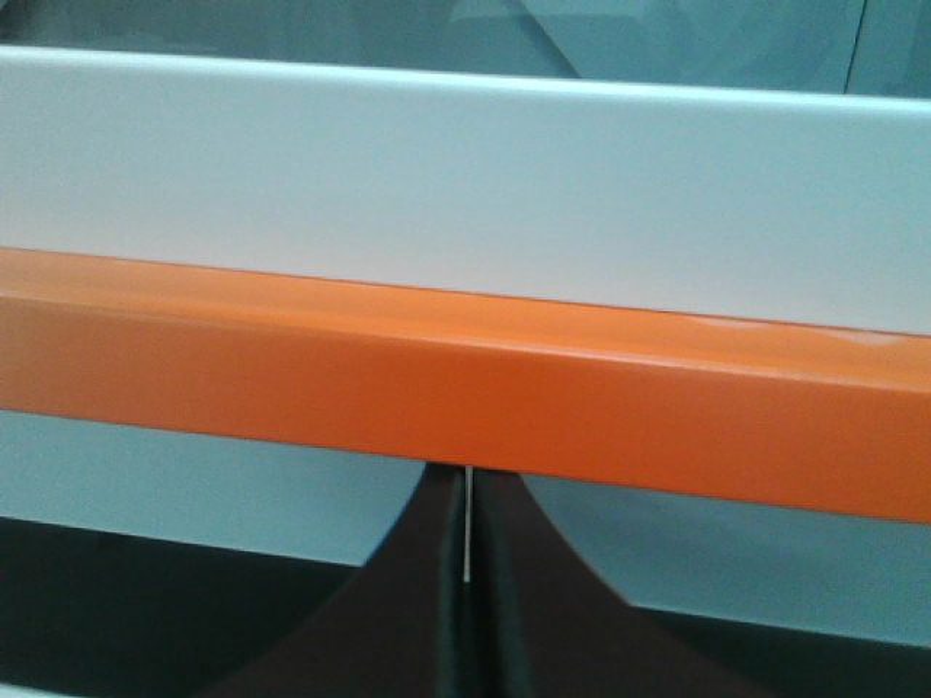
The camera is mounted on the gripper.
### Before grasping, in my camera's picture, do I need to go up or down to point straight at the orange bar?
up

### I want to know how far the orange bar is from the camera.
0.106 m

